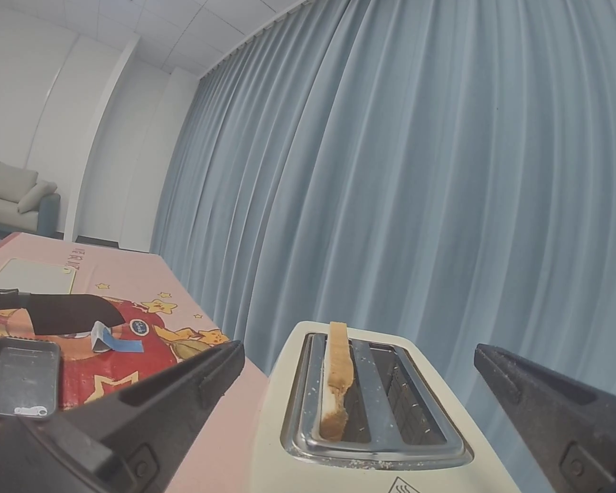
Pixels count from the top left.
The distance between the camera and pixel (249, 47) comes out to 2.161 metres.
The distance between the camera and pixel (378, 270) comes out to 0.779 metres.
Between pixel (302, 96) and pixel (450, 52), the one closer to the camera is pixel (450, 52).
The vector from pixel (249, 47) to pixel (378, 270) has a length of 2.729 metres.
Judging by eye, pixel (310, 54) is 1.286 metres from the camera.
